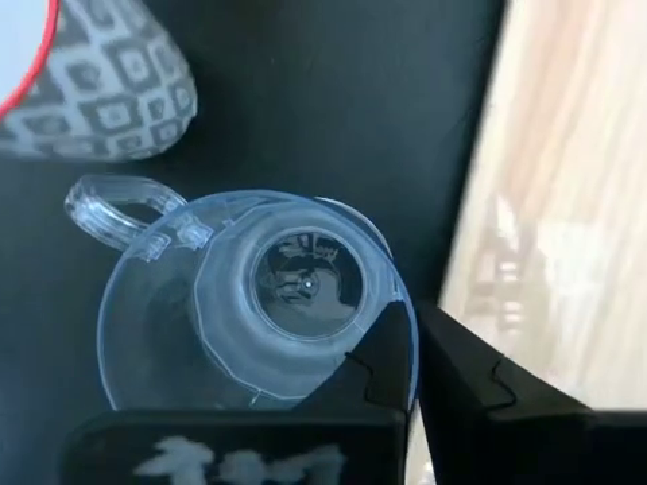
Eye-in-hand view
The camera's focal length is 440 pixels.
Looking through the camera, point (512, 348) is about 16.8 cm away.
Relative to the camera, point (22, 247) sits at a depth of 25.5 cm.
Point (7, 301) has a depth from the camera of 25.8 cm.
